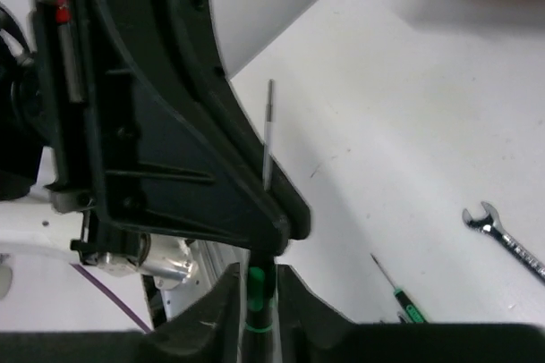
1. Lateral alignment with the silver wrench seen at (488,225): which direction should the gripper move?
Right.
2. in the photo, does the black-and-green screwdriver seen at (414,315) have to go down or up to get to the silver wrench seen at (488,225)?
Up.
3. Tell me if the gripper is on the right or left side of the black-and-green screwdriver seen at (414,315) as shown in the photo.
Left.
